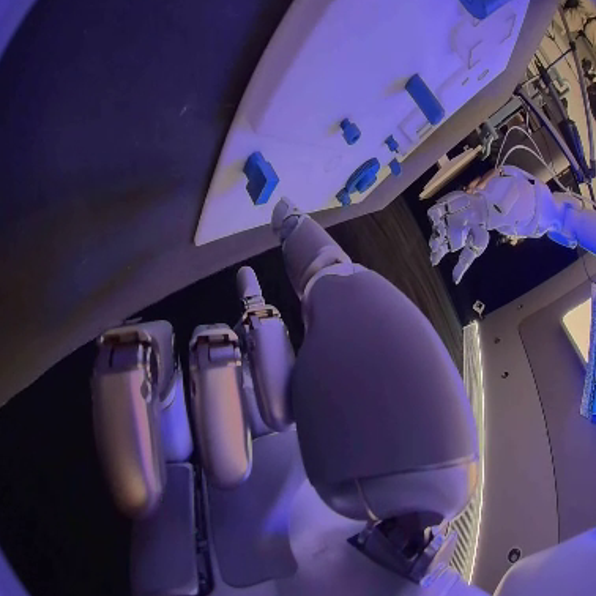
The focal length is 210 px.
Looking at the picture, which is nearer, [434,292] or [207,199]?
[207,199]

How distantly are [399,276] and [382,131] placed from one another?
51.63 inches

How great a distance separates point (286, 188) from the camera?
216 mm

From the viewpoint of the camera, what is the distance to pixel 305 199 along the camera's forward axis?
27.0cm

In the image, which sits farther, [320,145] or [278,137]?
[320,145]

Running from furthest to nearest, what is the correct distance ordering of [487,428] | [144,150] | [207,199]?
[487,428] > [207,199] > [144,150]

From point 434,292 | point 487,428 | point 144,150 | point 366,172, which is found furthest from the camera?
point 434,292

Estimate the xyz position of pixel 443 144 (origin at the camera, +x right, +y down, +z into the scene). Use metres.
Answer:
(0.395, -0.344, 0.439)

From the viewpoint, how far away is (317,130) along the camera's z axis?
5.76 inches

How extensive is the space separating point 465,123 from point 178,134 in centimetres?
62.9

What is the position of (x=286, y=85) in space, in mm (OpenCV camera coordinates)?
(-8, -92, 93)

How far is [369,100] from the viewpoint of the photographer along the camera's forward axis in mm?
137

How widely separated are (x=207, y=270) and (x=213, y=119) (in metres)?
0.204

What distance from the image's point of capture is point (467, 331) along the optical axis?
2378 millimetres

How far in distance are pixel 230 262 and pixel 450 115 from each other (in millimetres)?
435

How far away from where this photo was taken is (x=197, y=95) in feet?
0.272

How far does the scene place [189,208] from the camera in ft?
0.502

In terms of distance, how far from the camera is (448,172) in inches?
48.37

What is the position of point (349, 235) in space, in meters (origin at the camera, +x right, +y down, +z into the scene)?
(0.267, -0.263, 1.071)

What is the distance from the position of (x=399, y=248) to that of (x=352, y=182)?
1.468 metres

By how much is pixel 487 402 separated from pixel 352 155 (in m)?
2.327

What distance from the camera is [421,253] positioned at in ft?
6.505

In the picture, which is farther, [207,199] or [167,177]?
[207,199]
